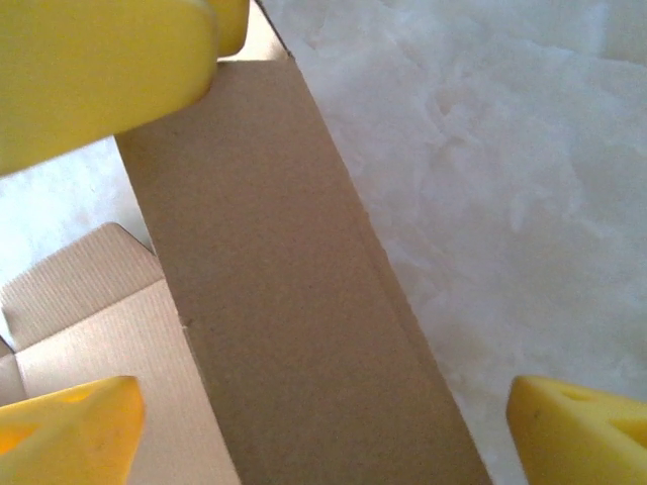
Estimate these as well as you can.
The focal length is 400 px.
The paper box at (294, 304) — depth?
0.069 metres
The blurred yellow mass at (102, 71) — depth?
0.056 metres
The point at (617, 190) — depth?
0.183 metres
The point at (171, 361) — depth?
0.248 metres
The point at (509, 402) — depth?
0.095 metres
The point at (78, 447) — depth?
0.071 metres
